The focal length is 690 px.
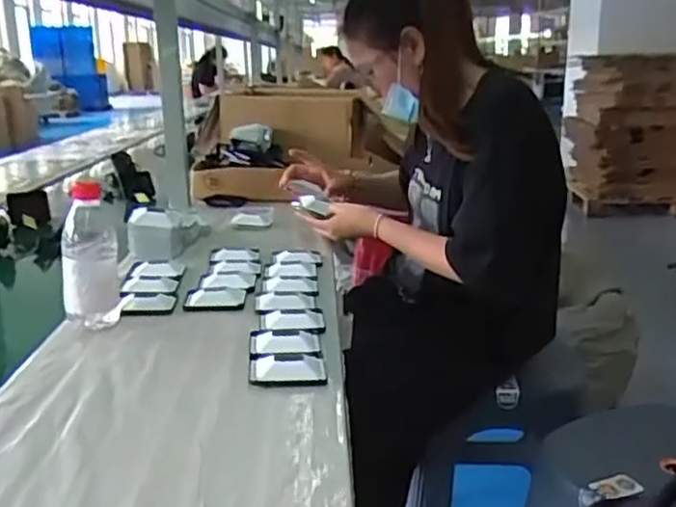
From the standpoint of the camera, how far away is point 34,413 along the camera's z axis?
2.077 ft

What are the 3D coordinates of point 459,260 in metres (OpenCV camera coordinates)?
(0.200, 0.012, 1.142)

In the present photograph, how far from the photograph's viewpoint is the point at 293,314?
34.55 inches

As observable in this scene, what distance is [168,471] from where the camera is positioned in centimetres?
55.7

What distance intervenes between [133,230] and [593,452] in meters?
0.82

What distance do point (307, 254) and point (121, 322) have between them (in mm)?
352

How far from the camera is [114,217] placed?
5.547ft

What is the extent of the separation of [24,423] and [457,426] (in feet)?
2.83

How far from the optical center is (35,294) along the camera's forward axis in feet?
4.20

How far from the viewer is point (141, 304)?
912 millimetres

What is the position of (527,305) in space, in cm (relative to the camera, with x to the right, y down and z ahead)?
(36.3, 9.9, 133.3)

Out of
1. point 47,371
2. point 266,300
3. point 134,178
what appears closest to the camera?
point 47,371

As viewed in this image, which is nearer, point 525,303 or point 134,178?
point 525,303

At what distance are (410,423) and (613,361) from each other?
97.9 centimetres

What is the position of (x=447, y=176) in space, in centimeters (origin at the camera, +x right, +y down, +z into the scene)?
(18.8, -13.1, 118.5)

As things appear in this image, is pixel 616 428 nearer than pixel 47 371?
No

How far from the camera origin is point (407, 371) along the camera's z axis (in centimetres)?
124.5

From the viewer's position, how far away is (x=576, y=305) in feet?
6.96

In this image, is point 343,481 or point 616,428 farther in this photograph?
point 616,428

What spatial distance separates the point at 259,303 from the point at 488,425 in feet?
1.96

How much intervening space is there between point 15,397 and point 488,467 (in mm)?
1309

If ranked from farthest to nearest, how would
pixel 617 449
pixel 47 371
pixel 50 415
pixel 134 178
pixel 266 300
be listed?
pixel 134 178
pixel 617 449
pixel 266 300
pixel 47 371
pixel 50 415

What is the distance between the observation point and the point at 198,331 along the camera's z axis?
2.765 ft
